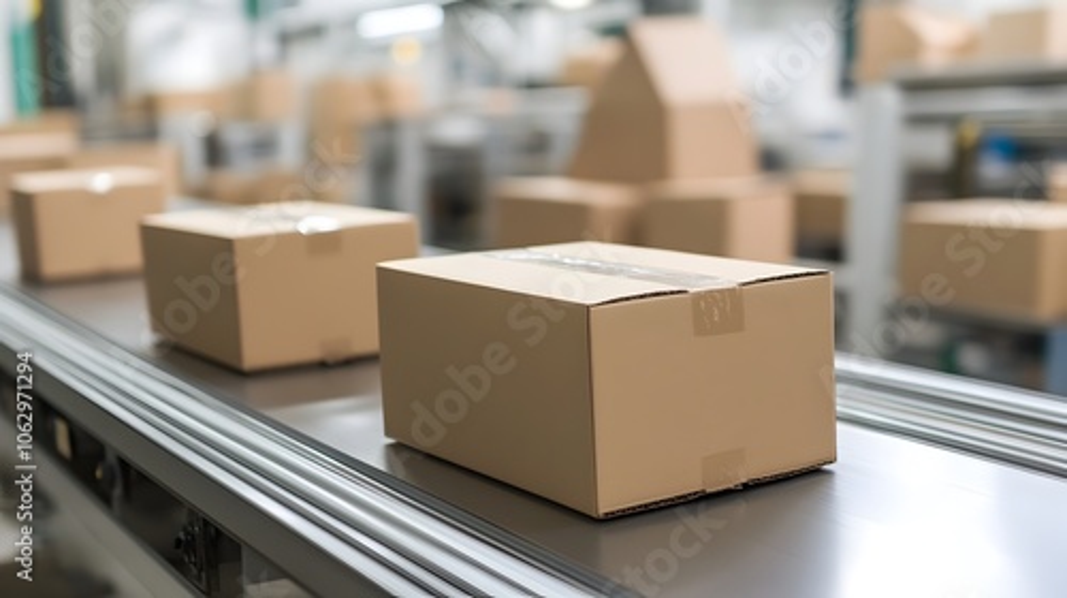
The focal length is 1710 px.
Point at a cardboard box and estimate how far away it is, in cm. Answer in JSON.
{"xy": [609, 372], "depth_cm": 137.7}
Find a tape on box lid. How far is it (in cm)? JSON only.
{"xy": [701, 287], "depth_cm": 143.9}
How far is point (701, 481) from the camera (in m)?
1.443
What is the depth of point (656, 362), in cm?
140.4
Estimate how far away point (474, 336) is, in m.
1.488
